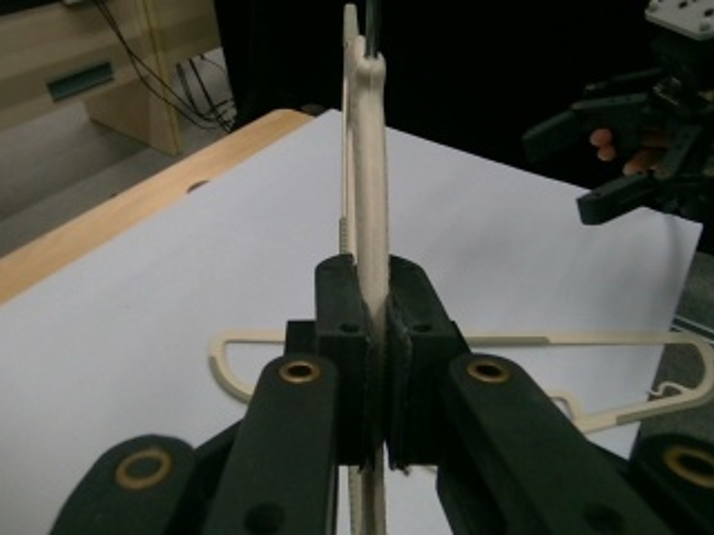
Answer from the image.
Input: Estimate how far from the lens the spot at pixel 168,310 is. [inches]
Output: 16.9 inches.
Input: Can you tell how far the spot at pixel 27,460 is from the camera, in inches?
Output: 12.6 inches.
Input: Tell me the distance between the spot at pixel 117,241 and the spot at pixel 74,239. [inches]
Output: 2.8 inches.
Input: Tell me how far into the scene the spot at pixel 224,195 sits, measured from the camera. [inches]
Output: 22.2 inches.
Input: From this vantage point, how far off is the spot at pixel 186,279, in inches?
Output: 18.0 inches.
